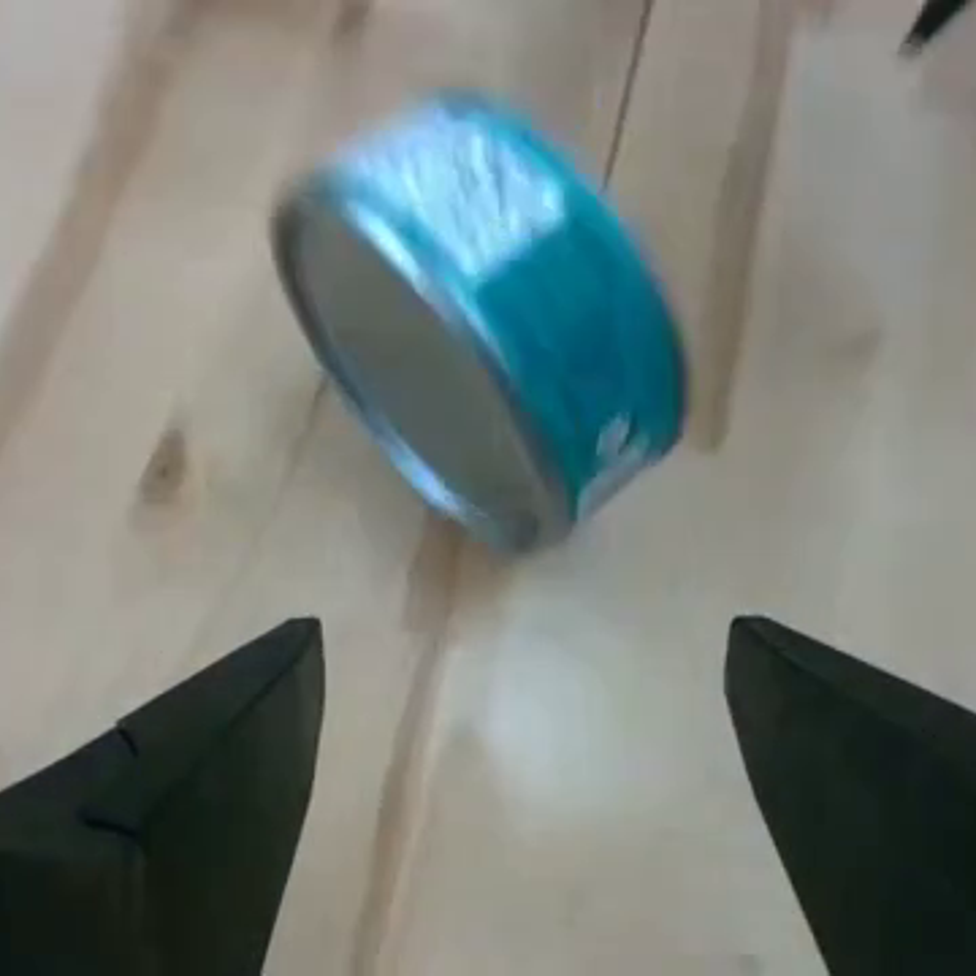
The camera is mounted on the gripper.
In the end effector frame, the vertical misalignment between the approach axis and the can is 3.9 cm up.
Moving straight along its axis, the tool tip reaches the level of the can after 3.4 cm.
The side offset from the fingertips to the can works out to 0.6 cm left.
